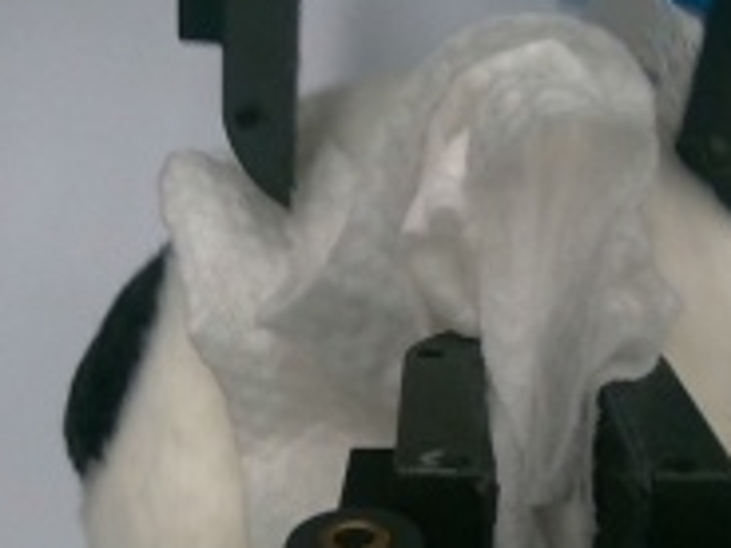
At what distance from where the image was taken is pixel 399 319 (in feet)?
0.33

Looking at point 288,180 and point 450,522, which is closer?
point 450,522

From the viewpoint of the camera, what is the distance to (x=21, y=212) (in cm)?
23.8

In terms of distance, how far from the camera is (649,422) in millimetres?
76

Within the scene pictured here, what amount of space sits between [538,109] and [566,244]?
14mm

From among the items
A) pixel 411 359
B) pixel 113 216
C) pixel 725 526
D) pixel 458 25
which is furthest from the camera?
pixel 458 25

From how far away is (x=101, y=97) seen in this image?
0.26 m

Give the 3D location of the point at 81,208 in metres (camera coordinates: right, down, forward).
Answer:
(-0.076, -0.017, 0.241)

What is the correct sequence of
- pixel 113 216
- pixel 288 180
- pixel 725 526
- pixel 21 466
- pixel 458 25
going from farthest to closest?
pixel 458 25
pixel 113 216
pixel 21 466
pixel 288 180
pixel 725 526

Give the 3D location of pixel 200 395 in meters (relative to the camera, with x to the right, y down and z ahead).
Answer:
(-0.020, 0.015, 0.110)

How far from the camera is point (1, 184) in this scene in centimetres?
24.1

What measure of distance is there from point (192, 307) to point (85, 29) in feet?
0.62

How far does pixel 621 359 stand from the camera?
0.09m

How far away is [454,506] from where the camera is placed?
0.07 m

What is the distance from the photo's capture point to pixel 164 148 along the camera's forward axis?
0.25 metres

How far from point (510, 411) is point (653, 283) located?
20 millimetres

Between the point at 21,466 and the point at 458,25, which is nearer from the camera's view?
the point at 21,466

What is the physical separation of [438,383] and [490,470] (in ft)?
0.05

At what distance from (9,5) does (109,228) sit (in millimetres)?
81

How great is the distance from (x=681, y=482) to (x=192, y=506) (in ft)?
0.20

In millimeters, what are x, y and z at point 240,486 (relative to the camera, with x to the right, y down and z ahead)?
(-15, 26, 105)

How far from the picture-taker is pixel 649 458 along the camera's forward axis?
71mm

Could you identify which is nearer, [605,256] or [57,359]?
[605,256]
